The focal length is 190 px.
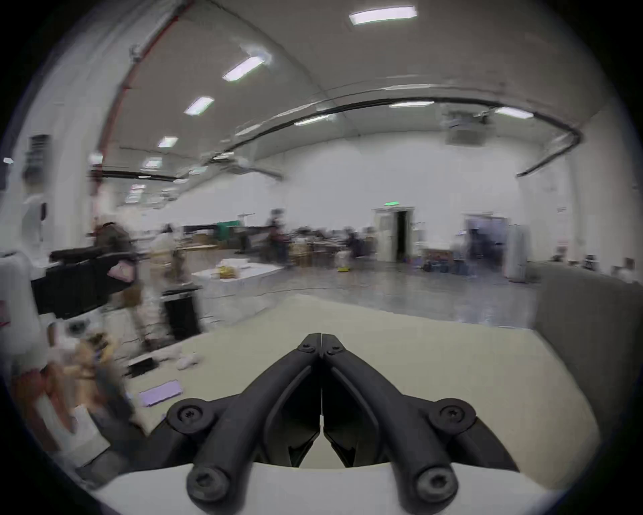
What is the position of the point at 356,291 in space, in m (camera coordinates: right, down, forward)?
(0.660, 0.635, 3.556)

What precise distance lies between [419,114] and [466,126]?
340.2 cm

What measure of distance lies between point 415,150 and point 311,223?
5.495 meters

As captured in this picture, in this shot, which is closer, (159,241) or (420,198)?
(159,241)

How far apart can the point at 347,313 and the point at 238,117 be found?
704.4 centimetres

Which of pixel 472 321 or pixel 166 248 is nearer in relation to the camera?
pixel 472 321

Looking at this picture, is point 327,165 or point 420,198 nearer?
point 420,198

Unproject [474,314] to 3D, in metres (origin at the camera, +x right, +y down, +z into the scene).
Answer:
(2.375, 0.882, 2.254)

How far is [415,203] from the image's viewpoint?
20.936 feet

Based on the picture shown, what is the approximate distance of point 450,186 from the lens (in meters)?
5.633

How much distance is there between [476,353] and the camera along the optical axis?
2.262 ft

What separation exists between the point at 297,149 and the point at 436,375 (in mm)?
9873

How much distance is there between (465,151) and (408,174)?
260.2 cm

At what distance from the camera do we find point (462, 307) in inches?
100.99

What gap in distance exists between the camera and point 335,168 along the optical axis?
766.8 cm

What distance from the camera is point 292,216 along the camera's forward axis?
29.633 ft

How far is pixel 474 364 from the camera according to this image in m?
0.610

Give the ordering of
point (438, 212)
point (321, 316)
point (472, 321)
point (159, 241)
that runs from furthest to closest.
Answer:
point (438, 212) > point (159, 241) > point (472, 321) > point (321, 316)

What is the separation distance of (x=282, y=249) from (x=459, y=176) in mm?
7027

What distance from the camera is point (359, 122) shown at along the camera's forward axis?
5.945m

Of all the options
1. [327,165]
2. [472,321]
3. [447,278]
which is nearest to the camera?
[472,321]

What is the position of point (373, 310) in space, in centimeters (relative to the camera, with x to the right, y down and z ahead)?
(39.2, 39.9, 136.5)

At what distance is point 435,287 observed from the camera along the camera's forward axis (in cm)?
378.0
